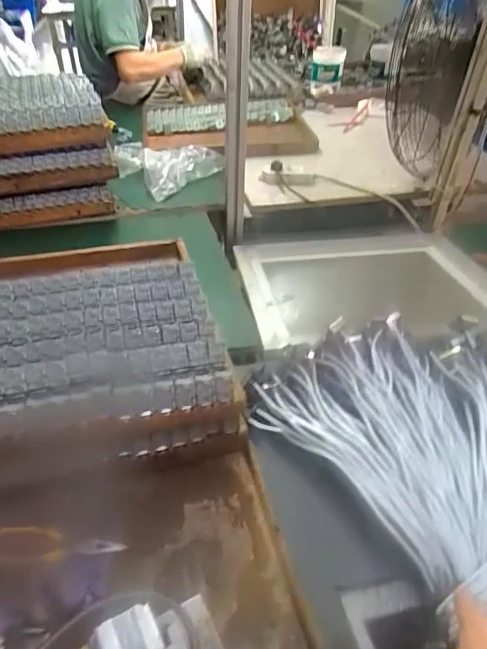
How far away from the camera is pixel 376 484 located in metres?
0.563

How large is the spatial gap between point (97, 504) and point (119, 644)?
0.211 m

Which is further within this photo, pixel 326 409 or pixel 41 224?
pixel 41 224

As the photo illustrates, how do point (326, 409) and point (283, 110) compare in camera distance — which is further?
point (283, 110)

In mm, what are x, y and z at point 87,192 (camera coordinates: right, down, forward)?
(-360, -299, 1066)

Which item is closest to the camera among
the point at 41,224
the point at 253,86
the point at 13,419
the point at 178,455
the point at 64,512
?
the point at 13,419

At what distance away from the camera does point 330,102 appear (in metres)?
1.695

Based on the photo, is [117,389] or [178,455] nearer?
[117,389]

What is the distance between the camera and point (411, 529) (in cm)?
53.1

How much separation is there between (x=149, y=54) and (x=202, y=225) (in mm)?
914

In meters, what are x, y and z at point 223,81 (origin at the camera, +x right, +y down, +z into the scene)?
(-0.080, -0.885, 1.765)

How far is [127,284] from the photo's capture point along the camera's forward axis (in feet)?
2.225

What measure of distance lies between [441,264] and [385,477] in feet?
2.308

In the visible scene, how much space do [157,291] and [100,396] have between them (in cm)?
19.7

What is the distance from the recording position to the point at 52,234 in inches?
43.18

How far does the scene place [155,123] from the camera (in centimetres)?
150.8

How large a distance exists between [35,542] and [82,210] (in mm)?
783

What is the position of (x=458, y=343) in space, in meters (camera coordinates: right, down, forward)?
(0.298, 0.028, 0.672)

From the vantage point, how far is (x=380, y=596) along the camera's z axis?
0.528 m

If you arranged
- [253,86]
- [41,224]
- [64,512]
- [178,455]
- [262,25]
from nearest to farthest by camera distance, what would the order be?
[64,512]
[178,455]
[41,224]
[253,86]
[262,25]

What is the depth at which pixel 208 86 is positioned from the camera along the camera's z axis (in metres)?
1.748

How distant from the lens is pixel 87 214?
1097 millimetres

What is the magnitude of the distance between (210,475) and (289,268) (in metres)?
0.639
